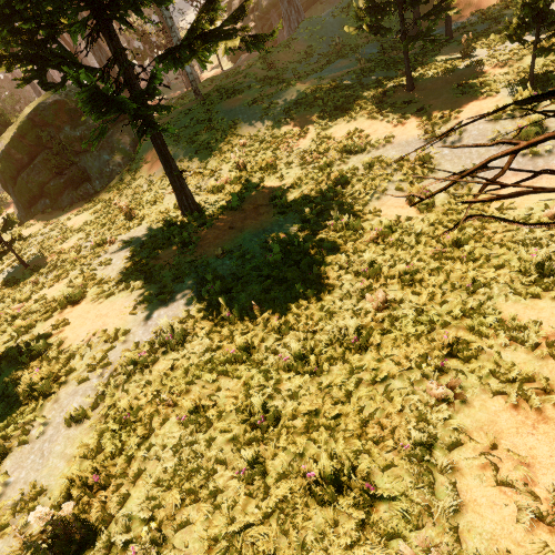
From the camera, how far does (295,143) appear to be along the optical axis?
15271 mm

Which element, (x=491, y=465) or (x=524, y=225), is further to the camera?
(x=491, y=465)

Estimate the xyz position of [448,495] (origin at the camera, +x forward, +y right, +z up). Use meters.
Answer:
(3.98, 2.03, -2.59)

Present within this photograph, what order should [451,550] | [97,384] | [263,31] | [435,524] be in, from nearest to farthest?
1. [451,550]
2. [435,524]
3. [97,384]
4. [263,31]

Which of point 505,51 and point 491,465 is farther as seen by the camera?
point 505,51

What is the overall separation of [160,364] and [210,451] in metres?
2.48

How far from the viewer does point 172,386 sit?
6316 millimetres

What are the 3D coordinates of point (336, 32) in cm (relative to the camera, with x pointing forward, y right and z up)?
(2709, 432, 1752)

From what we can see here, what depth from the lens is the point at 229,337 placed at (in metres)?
7.29

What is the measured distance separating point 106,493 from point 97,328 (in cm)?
478

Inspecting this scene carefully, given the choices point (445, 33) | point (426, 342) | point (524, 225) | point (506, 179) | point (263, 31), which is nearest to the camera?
point (524, 225)

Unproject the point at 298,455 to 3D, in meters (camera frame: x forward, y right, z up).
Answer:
(4.73, 0.29, -2.48)

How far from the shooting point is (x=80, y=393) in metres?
6.86

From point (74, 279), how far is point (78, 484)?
7.94 metres

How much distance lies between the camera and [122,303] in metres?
9.46

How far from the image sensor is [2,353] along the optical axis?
9.00 meters

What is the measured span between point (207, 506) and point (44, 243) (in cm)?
1655

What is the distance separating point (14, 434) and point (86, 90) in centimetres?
700

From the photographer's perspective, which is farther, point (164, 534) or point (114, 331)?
point (114, 331)

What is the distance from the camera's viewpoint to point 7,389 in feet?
25.0

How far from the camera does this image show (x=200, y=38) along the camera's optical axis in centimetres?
1022

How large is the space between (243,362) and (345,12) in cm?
2974

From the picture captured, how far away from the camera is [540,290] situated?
6.45m
